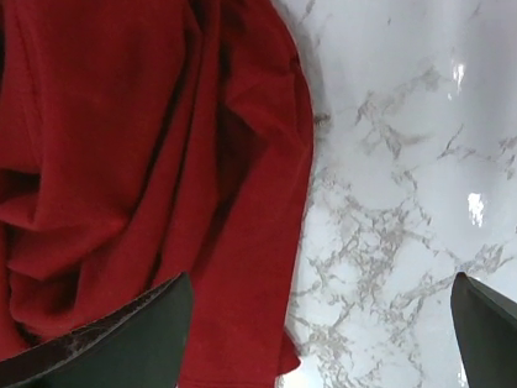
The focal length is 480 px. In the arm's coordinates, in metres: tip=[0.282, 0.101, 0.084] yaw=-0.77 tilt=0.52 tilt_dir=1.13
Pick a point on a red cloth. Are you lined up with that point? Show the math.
Red cloth: pixel (121, 155)
Where the gripper would land: (350, 208)
Offset right in the image ≈ -0.072 m
Offset up in the image ≈ 0.034 m
Image right, in the arm's axes = (cos(yaw), sin(yaw)) = (cos(-0.77), sin(-0.77)) = (0.718, -0.696)
Image up, in the arm's axes = (-sin(yaw), cos(yaw)) = (0.696, 0.718)
Move = offset right × image right + offset up × image up = -0.072 × (0.718, -0.696) + 0.034 × (0.696, 0.718) = (-0.028, 0.075) m
New position = tip + move = (0.282, 0.101) + (-0.028, 0.075) = (0.254, 0.176) m
Distance to move = √((-0.028)² + 0.075²) = 0.080 m
Lined up (within 0.02 m)? 0.080 ≥ 0.02, so no
